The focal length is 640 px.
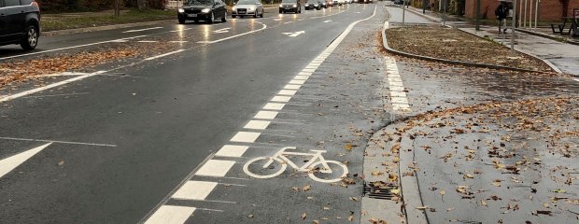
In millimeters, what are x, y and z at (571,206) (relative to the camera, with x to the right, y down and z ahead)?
(2237, 753, 5090)

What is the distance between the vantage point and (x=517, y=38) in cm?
2747

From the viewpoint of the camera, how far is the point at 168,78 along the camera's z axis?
12750 mm

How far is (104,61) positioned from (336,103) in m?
7.80

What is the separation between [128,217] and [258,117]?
4218 mm

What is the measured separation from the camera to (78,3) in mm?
44375

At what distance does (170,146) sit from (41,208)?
7.38 feet

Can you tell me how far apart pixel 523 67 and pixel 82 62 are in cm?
1086

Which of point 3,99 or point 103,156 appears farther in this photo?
point 3,99

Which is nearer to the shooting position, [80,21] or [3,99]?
[3,99]

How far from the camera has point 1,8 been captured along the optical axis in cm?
1716

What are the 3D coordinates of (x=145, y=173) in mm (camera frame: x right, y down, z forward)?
(-1357, 575, 6023)

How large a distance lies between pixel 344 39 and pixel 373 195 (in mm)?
20580

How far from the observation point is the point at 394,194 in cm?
547

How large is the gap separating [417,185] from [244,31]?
24.3 m

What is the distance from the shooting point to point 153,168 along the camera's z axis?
619cm

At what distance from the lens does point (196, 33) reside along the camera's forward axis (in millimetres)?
27766

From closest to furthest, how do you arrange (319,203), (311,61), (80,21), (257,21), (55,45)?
1. (319,203)
2. (311,61)
3. (55,45)
4. (80,21)
5. (257,21)

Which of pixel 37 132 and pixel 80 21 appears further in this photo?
pixel 80 21

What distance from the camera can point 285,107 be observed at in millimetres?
9742

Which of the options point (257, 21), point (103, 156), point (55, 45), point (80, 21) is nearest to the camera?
point (103, 156)

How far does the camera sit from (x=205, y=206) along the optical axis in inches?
201

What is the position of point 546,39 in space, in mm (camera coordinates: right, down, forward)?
(10825, -3045, 26953)
